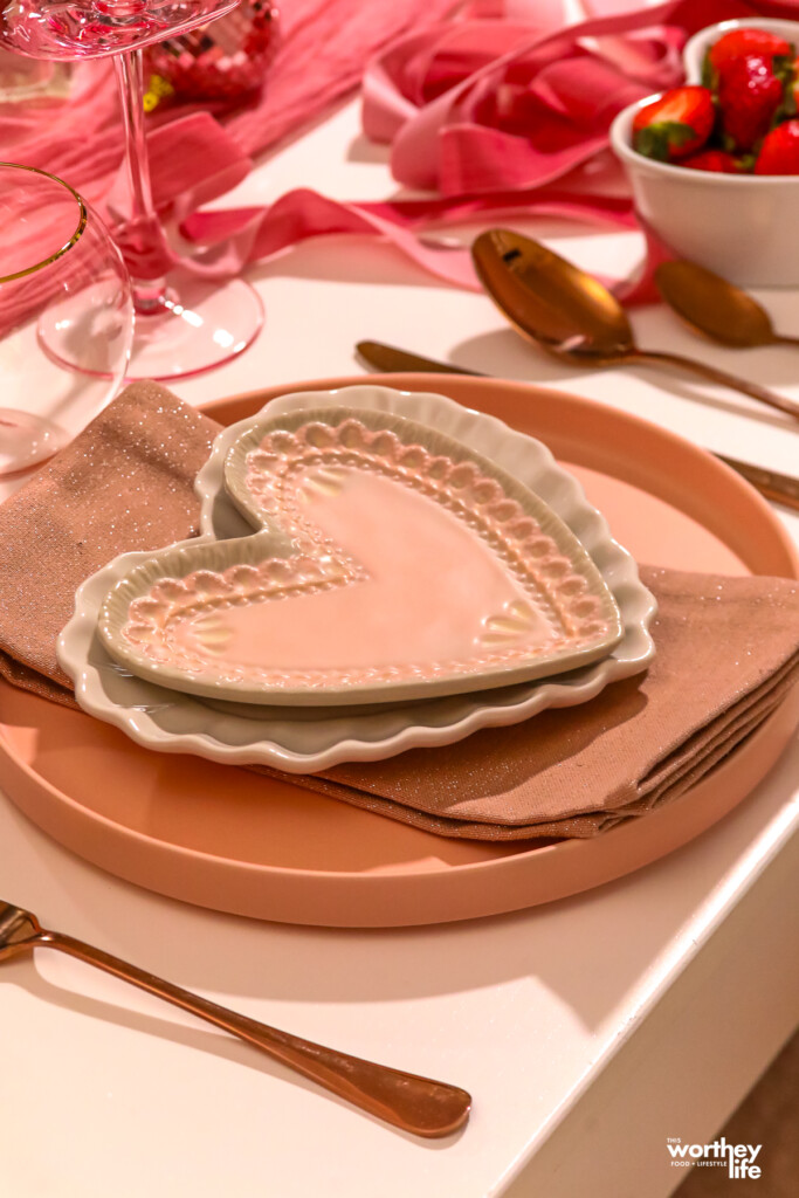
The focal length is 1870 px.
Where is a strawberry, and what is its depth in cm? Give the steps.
Pixel: (748, 100)
Opposite edges: (742, 150), (753, 54)
Apparent size = √((753 - 742)² + (150 - 54)²) = 97 px
Actual size ≈ 3.5 cm
Depth = focal length · actual size / apparent size = 1870 · 3.5 / 97 = 67.5 cm
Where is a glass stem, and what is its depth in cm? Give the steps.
Pixel: (140, 194)
Opposite edges: (129, 50), (150, 314)
Apparent size = √((150 - 129)² + (314 - 50)²) = 265 px
Actual size ≈ 9.1 cm
Depth = focal length · actual size / apparent size = 1870 · 9.1 / 265 = 64.2 cm
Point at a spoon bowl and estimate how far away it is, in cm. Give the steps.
Pixel: (551, 297)
Opposite edges: (475, 242), (629, 352)
Apparent size = √((629 - 475)² + (352 - 242)²) = 189 px
Actual size ≈ 6.5 cm
Depth = focal length · actual size / apparent size = 1870 · 6.5 / 189 = 64.3 cm
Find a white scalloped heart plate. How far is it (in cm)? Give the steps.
Pixel: (365, 576)
Opposite edges: (107, 597), (592, 564)
Apparent size = √((592 - 107)² + (597 - 564)²) = 486 px
Actual size ≈ 12.6 cm
Depth = focal length · actual size / apparent size = 1870 · 12.6 / 486 = 48.5 cm
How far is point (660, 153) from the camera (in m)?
0.661
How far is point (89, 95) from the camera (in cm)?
75.0
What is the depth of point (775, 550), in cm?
52.4
